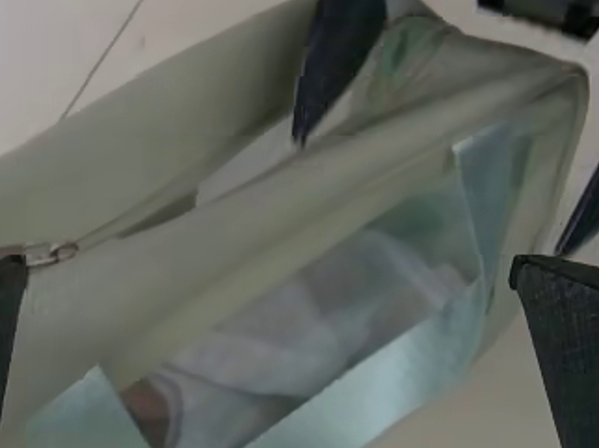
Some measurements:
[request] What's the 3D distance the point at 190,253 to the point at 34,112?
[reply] 11.6 inches
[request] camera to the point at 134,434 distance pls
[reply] 6.6 inches
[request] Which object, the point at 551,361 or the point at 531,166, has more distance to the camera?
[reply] the point at 531,166
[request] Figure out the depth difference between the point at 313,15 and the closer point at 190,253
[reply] 2.5 inches
